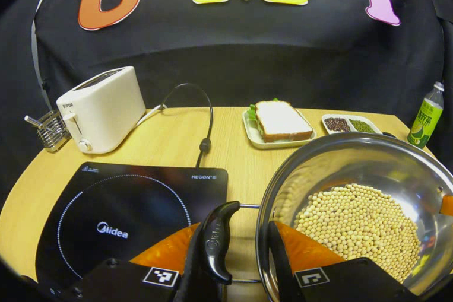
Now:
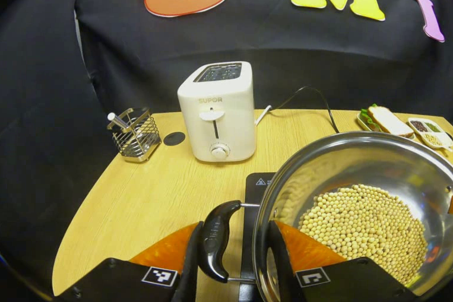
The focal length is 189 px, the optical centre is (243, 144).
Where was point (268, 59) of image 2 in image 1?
[170, 60]
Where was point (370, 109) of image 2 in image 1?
[259, 104]
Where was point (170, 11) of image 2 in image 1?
[94, 25]
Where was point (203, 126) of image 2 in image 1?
[70, 125]
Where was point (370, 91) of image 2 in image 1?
[288, 85]
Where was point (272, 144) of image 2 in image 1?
[138, 140]
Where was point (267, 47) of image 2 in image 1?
[168, 48]
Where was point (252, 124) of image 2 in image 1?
[109, 122]
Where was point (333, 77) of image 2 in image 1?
[238, 72]
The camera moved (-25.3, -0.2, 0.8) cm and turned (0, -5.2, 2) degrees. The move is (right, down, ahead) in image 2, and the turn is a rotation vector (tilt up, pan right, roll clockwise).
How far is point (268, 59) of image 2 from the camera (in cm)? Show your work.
Match in image 1: (170, 60)
Lens distortion: too large to triangulate
Estimated depth ≈ 47.5 cm
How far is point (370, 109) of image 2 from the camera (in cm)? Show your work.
Match in image 1: (259, 104)
Lens distortion: too large to triangulate
Estimated depth ≈ 40.4 cm
